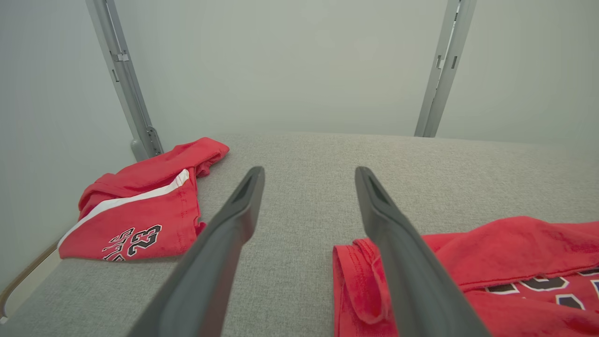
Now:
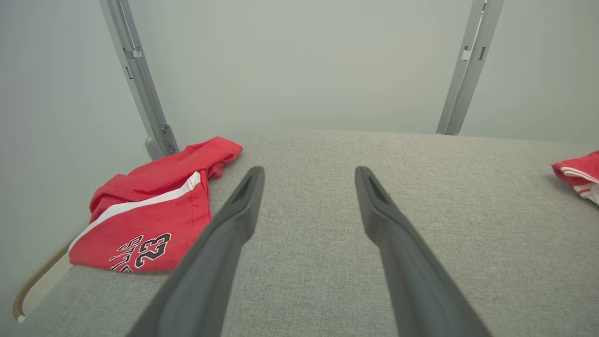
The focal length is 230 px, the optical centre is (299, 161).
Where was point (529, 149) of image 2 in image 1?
[492, 149]
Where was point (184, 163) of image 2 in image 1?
[172, 162]
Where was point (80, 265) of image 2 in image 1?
[72, 257]
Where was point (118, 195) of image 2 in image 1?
[108, 192]
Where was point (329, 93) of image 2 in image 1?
[313, 98]
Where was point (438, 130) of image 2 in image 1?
[416, 133]
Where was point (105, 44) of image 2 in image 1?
[92, 47]
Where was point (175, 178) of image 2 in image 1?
[164, 175]
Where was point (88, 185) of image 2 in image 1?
[73, 186]
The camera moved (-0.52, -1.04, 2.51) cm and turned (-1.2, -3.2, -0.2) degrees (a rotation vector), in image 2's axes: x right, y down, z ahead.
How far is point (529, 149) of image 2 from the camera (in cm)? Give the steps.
Same point in image 1: (492, 149)
Lens distortion: too large to triangulate
Depth ≈ 38.1 cm
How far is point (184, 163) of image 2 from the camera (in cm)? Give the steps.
Same point in image 1: (172, 162)
Lens distortion: small
Without the rotation = (172, 162) rotated by (1.2, 3.2, 0.2) degrees = (188, 157)
Parallax in y = 157 - 163 = -6 px, too small to triangulate
Depth ≈ 32.2 cm
